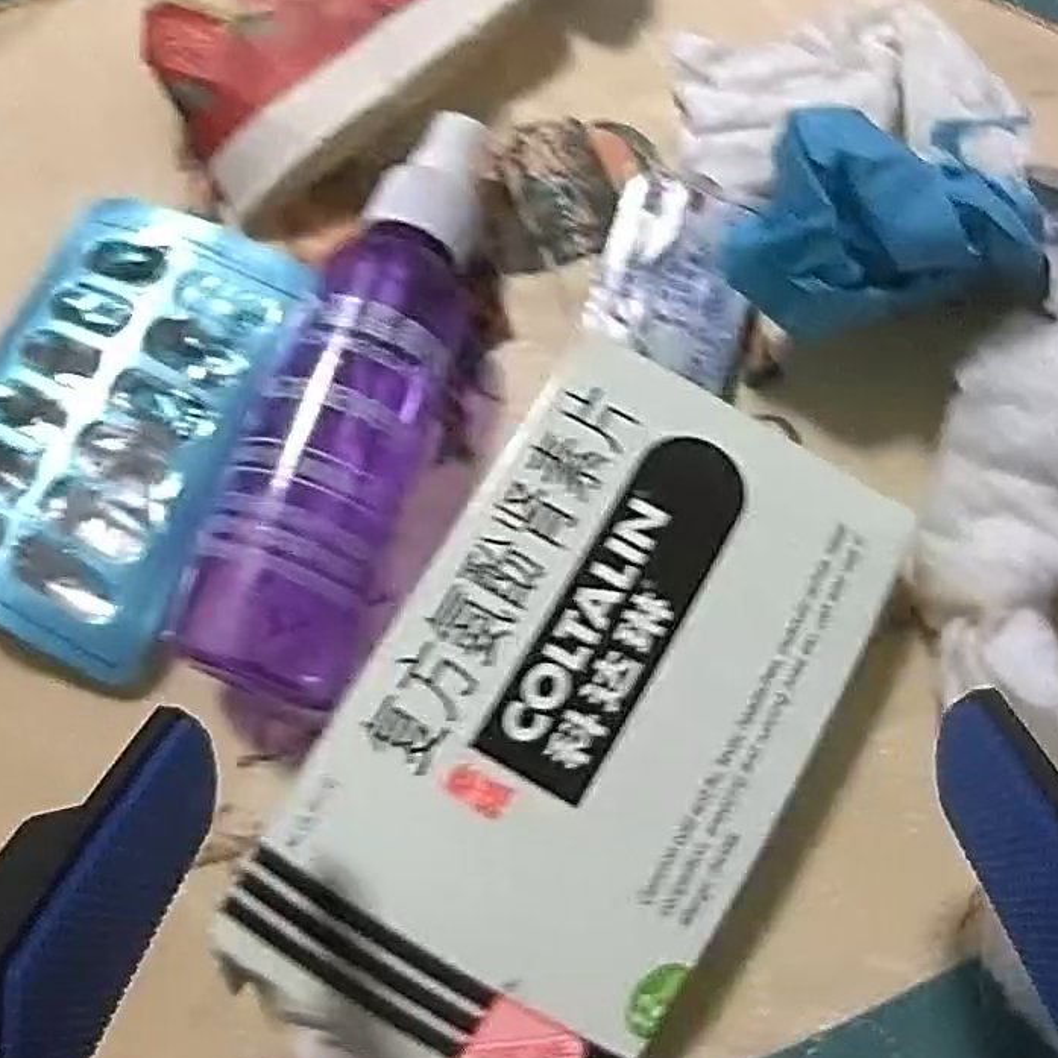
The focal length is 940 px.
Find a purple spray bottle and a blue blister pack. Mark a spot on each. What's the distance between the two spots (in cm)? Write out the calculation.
Purple spray bottle: at (328, 462), depth ≈ 15.5 cm
Blue blister pack: at (58, 503), depth ≈ 16.4 cm
Offset in the image plane ≈ 6.1 cm
Depth offset = 16.4 - 15.5 = 0.9 cm
Straight-line distance = sqrt(offset in the image plane^2 + depth offset^2) = sqrt(6.1^2 + 0.9^2) = 6.2 cm
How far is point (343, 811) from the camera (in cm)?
13.7
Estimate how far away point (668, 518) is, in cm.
15.5
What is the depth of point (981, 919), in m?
0.150
